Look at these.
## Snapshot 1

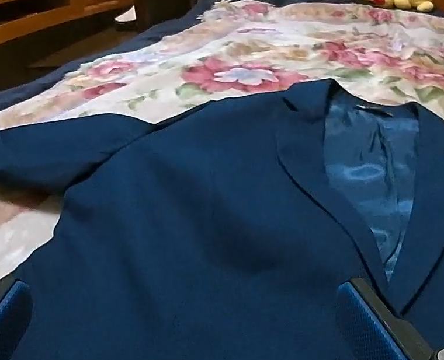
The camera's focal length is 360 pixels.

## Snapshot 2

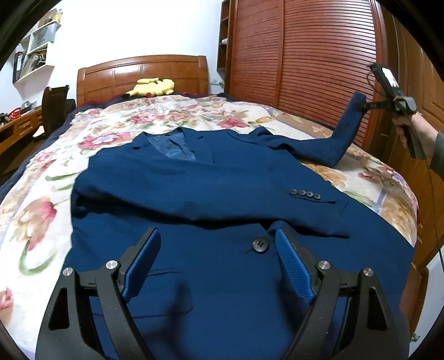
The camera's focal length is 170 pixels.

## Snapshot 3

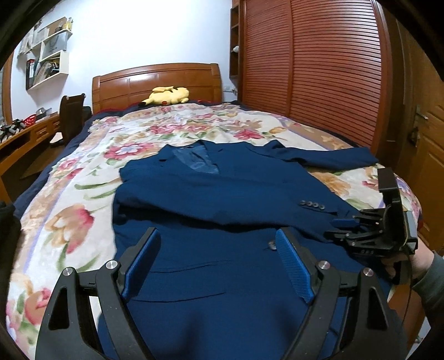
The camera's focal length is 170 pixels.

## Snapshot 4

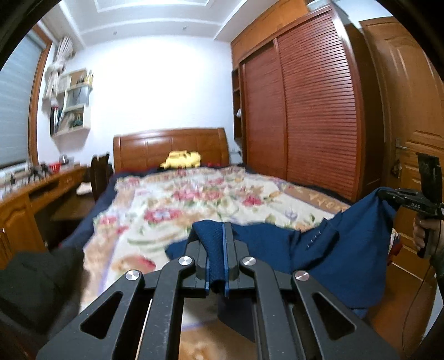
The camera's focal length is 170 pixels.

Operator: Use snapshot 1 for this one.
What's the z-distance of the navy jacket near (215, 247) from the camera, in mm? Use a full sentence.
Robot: Along the camera's viewing axis, the navy jacket near (215, 247) is 221 mm out.
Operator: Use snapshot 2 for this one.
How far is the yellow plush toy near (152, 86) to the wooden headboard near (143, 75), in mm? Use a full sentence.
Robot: Measured point to point, the yellow plush toy near (152, 86) and the wooden headboard near (143, 75) are 239 mm apart.
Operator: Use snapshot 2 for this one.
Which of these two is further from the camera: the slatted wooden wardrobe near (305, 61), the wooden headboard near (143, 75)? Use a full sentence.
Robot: Seen from the camera, of the slatted wooden wardrobe near (305, 61) and the wooden headboard near (143, 75) the further one is the wooden headboard.
